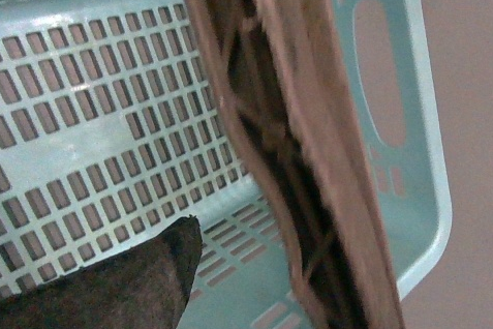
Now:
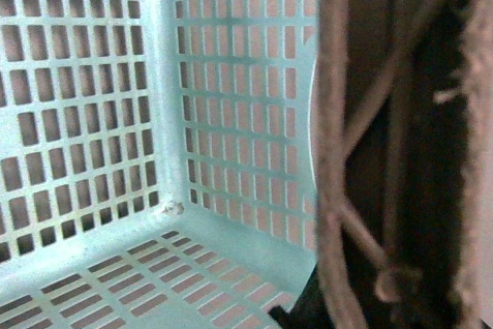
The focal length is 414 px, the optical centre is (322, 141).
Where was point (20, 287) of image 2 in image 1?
out of view
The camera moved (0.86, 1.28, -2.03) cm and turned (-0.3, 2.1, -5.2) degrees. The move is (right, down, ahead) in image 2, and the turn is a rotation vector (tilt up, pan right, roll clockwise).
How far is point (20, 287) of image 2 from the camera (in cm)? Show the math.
Same point in image 1: out of view, so can't triangulate
Estimated depth ≈ 28.0 cm
